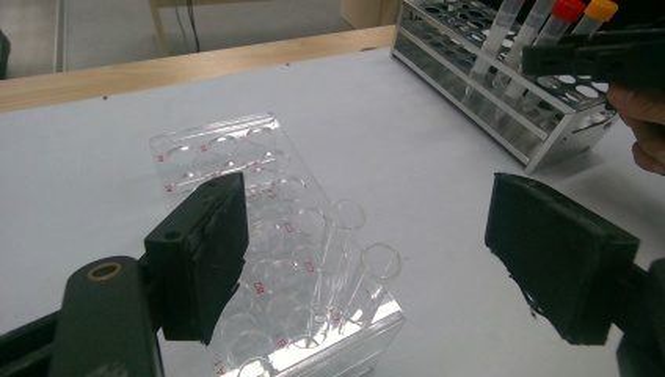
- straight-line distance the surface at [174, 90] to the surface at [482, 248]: 33.2 cm
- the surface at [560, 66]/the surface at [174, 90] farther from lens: the surface at [174, 90]
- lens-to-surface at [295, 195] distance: 18.8 cm
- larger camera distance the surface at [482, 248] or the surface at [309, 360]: the surface at [482, 248]
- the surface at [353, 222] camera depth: 13.3 cm
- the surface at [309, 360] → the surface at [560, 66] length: 27.5 cm
